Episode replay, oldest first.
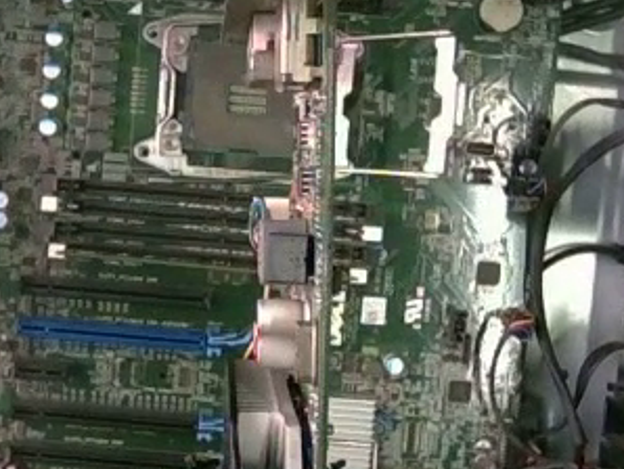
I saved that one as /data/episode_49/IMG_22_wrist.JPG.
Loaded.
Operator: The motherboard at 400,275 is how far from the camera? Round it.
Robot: 16 inches
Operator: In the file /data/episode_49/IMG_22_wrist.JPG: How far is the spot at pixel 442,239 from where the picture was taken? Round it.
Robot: 16 inches
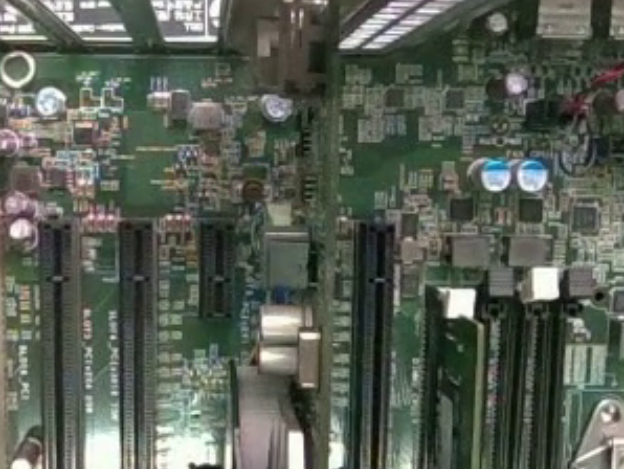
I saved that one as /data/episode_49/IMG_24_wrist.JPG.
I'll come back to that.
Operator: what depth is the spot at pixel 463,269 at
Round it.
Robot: 9 inches
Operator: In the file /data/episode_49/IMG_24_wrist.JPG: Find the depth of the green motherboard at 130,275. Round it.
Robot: 8 inches
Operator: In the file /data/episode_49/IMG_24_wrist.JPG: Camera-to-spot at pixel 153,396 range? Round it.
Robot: 9 inches
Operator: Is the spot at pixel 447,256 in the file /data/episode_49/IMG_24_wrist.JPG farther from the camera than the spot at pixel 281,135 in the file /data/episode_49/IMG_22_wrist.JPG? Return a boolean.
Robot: False
